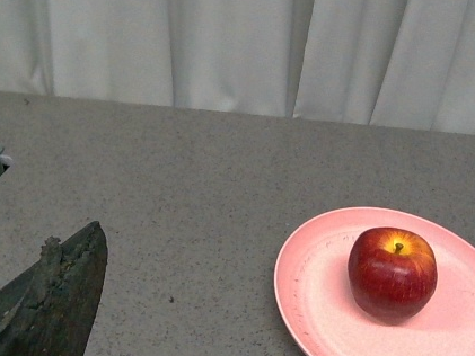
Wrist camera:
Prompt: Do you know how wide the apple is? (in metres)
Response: 0.07 m.

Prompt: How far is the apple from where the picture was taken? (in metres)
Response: 0.38 m.

